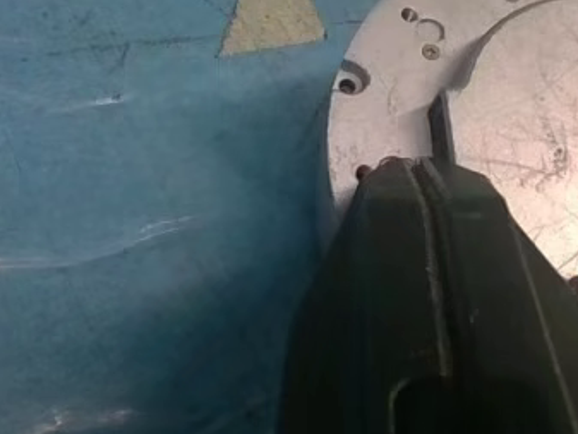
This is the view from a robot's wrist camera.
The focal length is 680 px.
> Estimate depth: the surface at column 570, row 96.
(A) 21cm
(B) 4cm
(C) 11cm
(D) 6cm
(C)
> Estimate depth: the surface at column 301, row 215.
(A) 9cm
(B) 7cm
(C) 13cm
(C)
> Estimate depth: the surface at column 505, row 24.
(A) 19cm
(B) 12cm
(B)
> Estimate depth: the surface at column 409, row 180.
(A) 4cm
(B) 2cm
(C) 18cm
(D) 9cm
(D)
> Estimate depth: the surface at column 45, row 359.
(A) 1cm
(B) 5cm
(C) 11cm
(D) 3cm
(C)
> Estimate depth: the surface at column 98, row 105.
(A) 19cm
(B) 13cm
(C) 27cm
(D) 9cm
(B)
